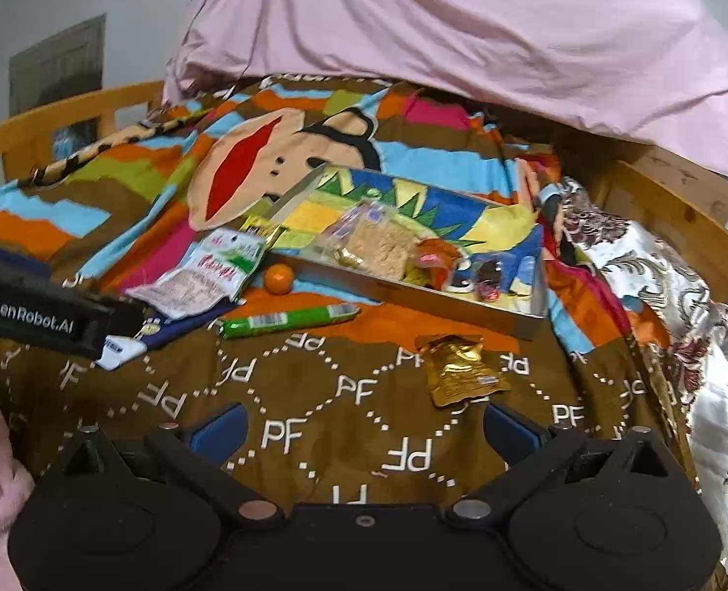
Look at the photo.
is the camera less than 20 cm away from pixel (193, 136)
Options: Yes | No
No
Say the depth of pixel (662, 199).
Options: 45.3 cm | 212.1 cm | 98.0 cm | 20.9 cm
45.3 cm
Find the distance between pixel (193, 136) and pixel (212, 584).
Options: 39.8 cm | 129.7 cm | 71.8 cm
71.8 cm
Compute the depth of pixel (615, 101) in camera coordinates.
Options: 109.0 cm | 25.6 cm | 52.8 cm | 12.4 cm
52.8 cm
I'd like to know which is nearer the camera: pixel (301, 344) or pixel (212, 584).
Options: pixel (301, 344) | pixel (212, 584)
pixel (212, 584)
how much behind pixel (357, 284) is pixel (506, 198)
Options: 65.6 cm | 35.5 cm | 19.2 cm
19.2 cm
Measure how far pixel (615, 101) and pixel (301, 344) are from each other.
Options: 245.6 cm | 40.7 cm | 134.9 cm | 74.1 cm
74.1 cm
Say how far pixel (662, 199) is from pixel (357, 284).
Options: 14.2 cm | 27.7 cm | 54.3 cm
54.3 cm
